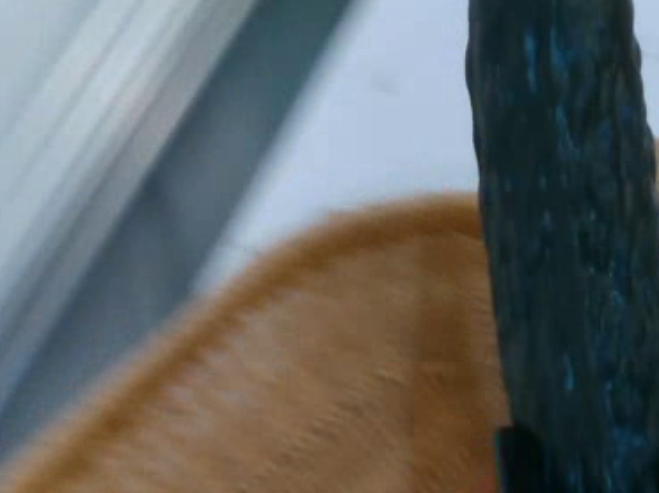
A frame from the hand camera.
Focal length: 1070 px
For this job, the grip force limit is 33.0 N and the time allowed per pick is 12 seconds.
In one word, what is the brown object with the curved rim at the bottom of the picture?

Basket

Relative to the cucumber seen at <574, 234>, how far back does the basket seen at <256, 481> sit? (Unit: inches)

11.9

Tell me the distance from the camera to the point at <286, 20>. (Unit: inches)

32.9

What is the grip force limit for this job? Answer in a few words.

33.0 N

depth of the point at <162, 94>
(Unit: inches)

27.6

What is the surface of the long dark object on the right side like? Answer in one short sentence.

It is bumpy and ridged, with small shiny highlights.

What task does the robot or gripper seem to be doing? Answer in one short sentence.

It seems to be moving a cucumber into or out of a basket.

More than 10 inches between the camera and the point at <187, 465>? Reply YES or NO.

YES

